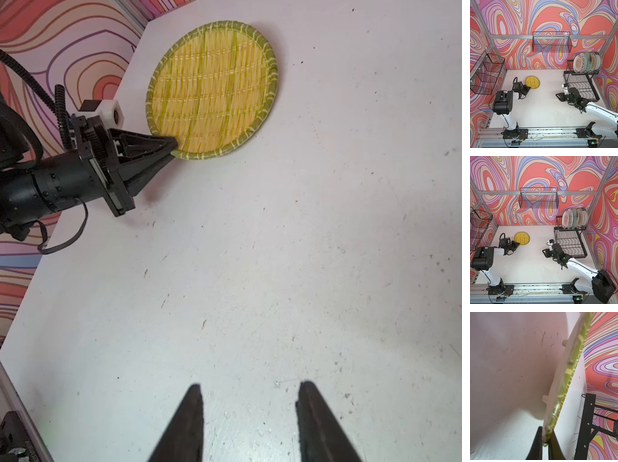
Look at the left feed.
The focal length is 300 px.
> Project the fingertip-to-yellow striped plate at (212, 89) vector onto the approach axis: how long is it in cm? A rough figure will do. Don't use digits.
forty centimetres
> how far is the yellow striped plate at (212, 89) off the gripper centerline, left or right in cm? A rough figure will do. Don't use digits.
six centimetres to the left
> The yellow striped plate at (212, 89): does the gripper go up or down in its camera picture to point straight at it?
up
